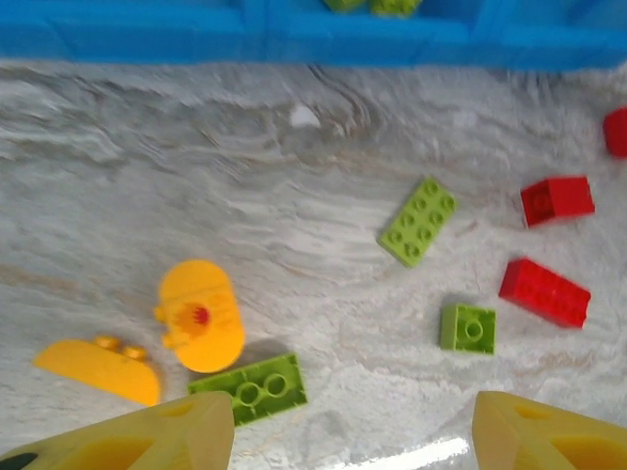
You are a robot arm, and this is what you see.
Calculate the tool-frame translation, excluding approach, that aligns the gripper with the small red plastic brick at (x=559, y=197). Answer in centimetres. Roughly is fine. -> 15 cm to the right / 2 cm down.
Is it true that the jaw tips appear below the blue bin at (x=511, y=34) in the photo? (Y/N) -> Y.
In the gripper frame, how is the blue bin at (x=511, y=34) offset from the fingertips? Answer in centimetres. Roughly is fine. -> 11 cm to the right / 9 cm up / 27 cm forward.
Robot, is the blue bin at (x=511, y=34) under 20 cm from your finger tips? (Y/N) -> N.
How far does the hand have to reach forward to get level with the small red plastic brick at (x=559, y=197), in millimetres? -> 233 mm.
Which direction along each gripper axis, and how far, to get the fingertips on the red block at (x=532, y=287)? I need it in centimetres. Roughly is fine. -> 13 cm to the right / 8 cm down / 20 cm forward.
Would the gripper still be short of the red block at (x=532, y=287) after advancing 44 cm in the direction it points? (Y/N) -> N.
